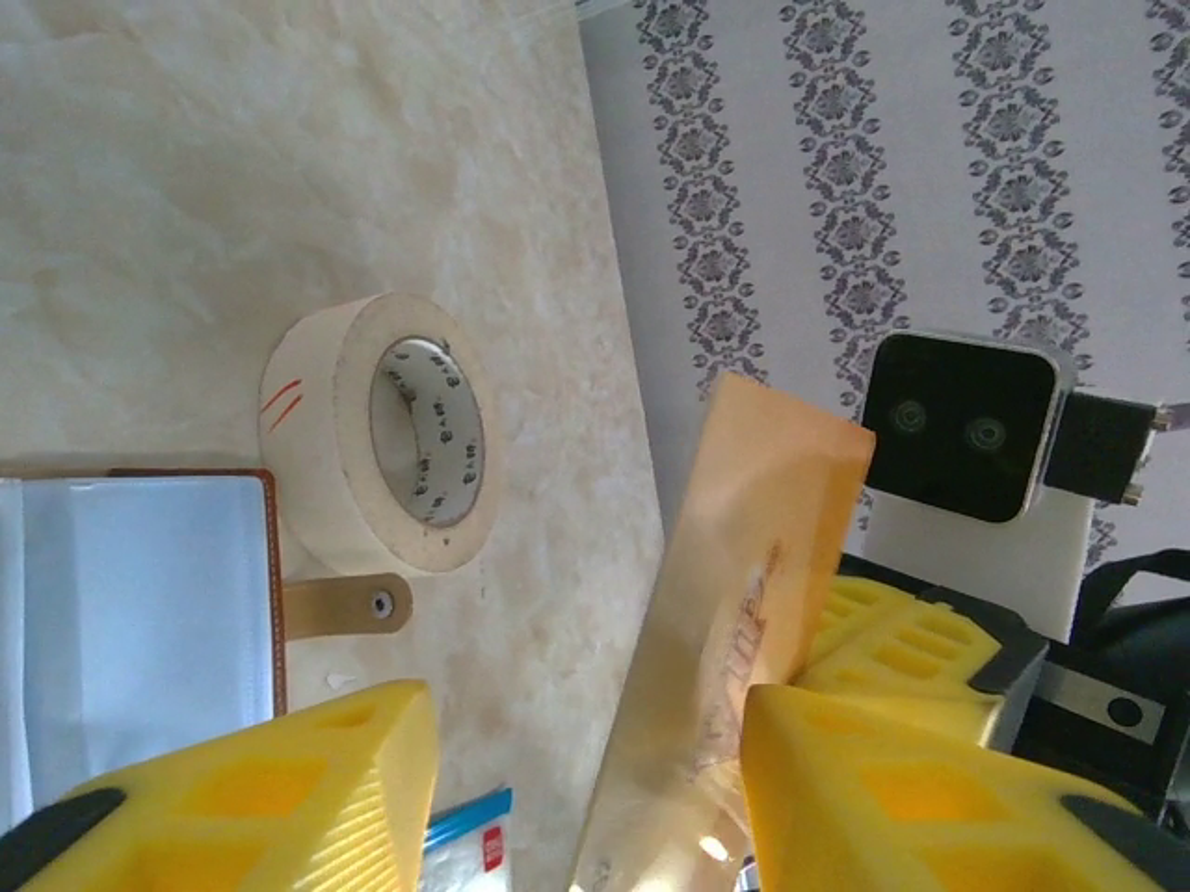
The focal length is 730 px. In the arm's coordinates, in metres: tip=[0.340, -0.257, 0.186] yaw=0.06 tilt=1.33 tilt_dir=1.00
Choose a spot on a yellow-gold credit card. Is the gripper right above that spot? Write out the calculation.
Yellow-gold credit card: pixel (746, 595)
Where the gripper would land: (589, 718)
Offset right in the image ~ 0.009 m
Offset up in the image ~ 0.016 m
Image right, in the arm's axes = (cos(yaw), sin(yaw)) = (cos(0.06), sin(0.06)) = (0.998, 0.060)
Image up, in the arm's axes = (-sin(yaw), cos(yaw)) = (-0.060, 0.998)
Move = offset right * image right + offset up * image up = 0.009 * (0.998, 0.060) + 0.016 * (-0.060, 0.998) = (0.008, 0.017) m
Goal = tip + move = (0.340, -0.257) + (0.008, 0.017) = (0.348, -0.240) m
Length of the move = sqrt(0.008**2 + 0.017**2) = 0.019 m
Lined up (within 0.02 m)? 0.019 < 0.02, so yes
